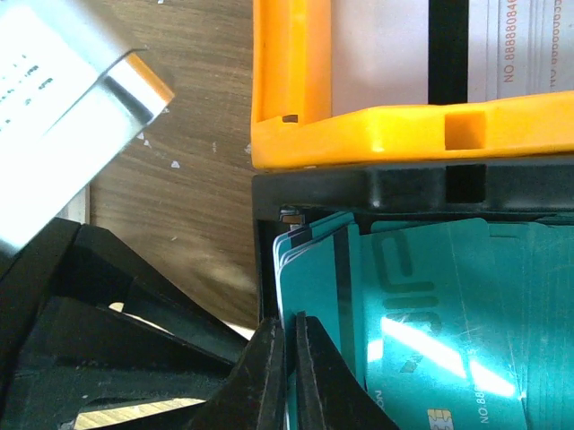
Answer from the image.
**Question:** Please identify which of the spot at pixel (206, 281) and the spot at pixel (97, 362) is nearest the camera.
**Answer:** The spot at pixel (97, 362).

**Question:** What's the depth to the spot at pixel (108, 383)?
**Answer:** 0.08 metres.

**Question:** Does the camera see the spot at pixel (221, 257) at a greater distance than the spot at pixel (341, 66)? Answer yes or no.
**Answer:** Yes.

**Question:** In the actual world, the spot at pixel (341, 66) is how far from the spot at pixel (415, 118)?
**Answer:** 0.08 metres.

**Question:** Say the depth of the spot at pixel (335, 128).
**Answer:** 0.08 metres.

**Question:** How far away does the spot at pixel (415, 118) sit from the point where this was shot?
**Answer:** 0.06 metres.

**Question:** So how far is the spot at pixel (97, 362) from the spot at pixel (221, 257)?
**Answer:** 0.09 metres.

